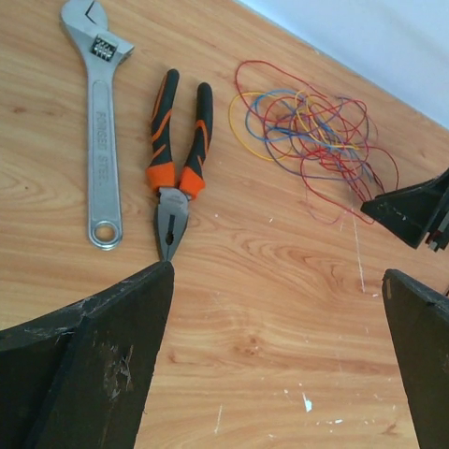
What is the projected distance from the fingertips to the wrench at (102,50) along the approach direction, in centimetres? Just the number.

26.4

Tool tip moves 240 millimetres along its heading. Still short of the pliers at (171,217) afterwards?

No

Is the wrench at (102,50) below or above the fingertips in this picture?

Above

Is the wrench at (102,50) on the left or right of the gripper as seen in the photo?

left

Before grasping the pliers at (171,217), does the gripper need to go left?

Yes

